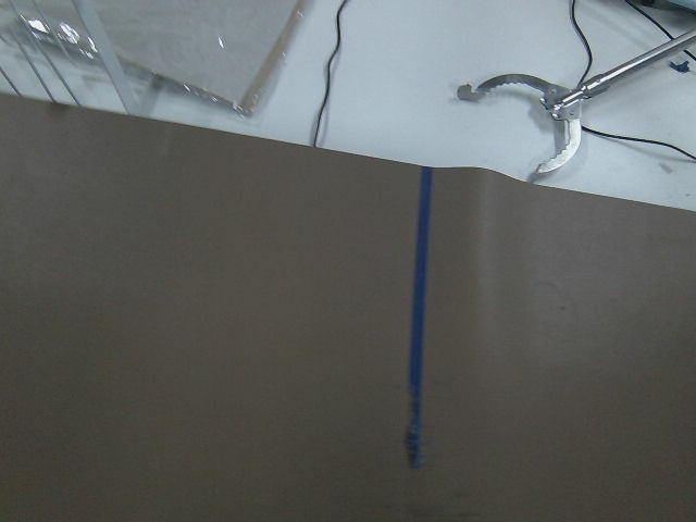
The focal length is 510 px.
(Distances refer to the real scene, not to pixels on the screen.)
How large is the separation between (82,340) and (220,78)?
1.140 feet

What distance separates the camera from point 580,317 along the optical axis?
41.9 cm

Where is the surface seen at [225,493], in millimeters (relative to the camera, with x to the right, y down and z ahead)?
(-85, 159, 352)

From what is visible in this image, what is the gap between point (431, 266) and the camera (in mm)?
425

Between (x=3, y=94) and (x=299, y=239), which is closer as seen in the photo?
(x=299, y=239)

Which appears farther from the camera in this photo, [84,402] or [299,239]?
[299,239]

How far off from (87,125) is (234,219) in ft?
0.530

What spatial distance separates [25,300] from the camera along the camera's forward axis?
390 millimetres

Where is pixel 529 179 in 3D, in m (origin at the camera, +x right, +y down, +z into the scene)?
(0.209, -0.097, 0.586)

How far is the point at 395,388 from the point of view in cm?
38.6

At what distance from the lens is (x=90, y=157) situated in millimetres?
438

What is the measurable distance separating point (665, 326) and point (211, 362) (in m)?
0.371

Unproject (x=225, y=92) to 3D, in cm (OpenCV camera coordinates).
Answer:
(-14.1, -19.7, 58.3)

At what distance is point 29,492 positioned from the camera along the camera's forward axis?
343 mm

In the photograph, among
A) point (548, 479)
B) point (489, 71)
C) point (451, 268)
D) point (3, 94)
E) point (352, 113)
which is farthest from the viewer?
point (489, 71)

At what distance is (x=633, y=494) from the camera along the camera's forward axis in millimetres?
371

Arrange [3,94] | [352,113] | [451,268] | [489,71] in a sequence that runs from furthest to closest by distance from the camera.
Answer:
[489,71] > [352,113] > [3,94] > [451,268]

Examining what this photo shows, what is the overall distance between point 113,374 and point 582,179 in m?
0.529

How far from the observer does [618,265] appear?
1.440 ft

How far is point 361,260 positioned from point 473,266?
95 millimetres

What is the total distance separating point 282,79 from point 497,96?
265 millimetres

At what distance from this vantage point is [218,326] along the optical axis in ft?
1.290

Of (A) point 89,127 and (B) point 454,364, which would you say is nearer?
(B) point 454,364
